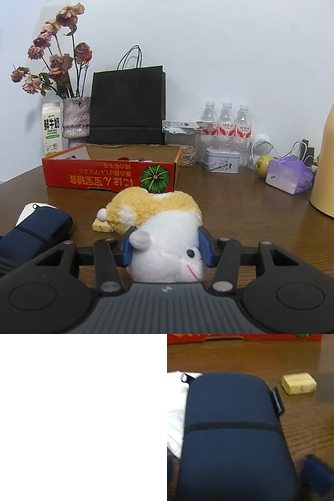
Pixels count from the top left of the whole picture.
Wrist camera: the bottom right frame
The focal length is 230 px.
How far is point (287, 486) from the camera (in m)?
0.118
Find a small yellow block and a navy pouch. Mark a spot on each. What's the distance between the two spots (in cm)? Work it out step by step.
Small yellow block: pixel (298, 383), depth ≈ 22.7 cm
Navy pouch: pixel (233, 442), depth ≈ 13.6 cm
Offset across the image ≈ 7.7 cm
Depth offset = 22.7 − 13.6 = 9.1 cm
Distance = √(offset across the image² + depth offset²) = √(7.7² + 9.1²) = 11.9 cm
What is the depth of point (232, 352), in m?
0.309
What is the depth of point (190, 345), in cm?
32.7
